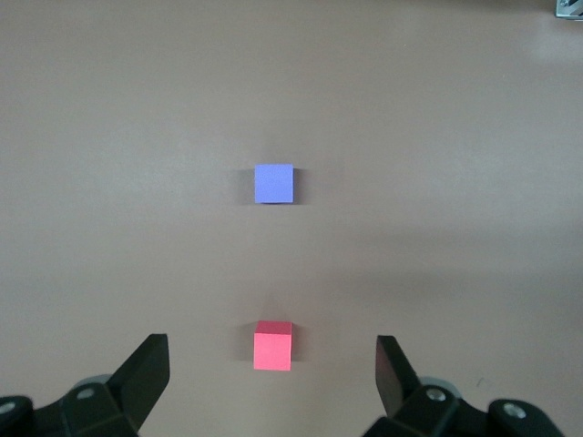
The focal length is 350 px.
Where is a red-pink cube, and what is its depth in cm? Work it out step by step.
Pixel: (271, 345)
Endpoints: (272, 370), (273, 321)
Apparent span = √((273 − 272)² + (370 − 321)²) = 49 px
True span ≈ 7.8 cm
Depth = focal length × true span ÷ apparent span = 350 × 7.8 ÷ 49 = 55.7 cm
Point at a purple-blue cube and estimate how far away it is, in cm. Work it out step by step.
Pixel: (274, 177)
Endpoints: (274, 164), (274, 203)
Apparent span = 203 − 164 = 39 px
True span ≈ 6.2 cm
Depth = focal length × true span ÷ apparent span = 350 × 6.2 ÷ 39 = 55.6 cm
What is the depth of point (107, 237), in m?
0.624
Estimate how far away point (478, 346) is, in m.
0.636
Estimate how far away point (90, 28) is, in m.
0.602
